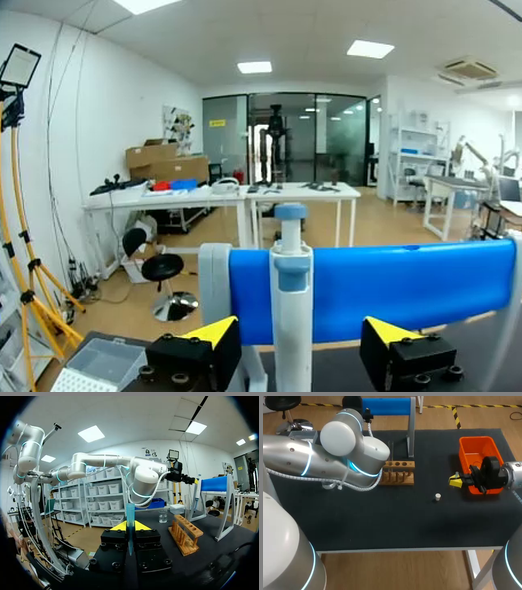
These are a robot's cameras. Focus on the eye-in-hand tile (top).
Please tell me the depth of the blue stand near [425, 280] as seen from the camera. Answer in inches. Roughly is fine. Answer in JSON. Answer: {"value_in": 6}
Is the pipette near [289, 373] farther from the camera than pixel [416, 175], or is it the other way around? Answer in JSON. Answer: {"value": "pixel [416, 175]"}
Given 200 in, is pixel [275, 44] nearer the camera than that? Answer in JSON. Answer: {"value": true}
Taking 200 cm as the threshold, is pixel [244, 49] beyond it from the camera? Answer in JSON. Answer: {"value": true}
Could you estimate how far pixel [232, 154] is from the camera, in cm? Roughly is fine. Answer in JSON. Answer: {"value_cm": 584}
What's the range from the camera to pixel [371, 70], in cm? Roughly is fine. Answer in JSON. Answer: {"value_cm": 389}
